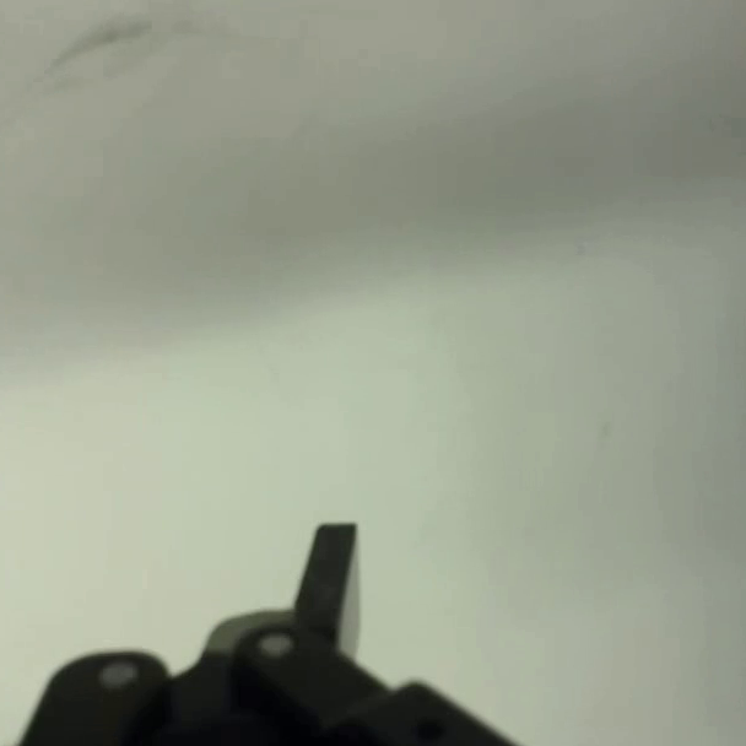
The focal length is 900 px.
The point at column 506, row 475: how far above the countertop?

0.0 centimeters

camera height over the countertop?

24.7 centimeters

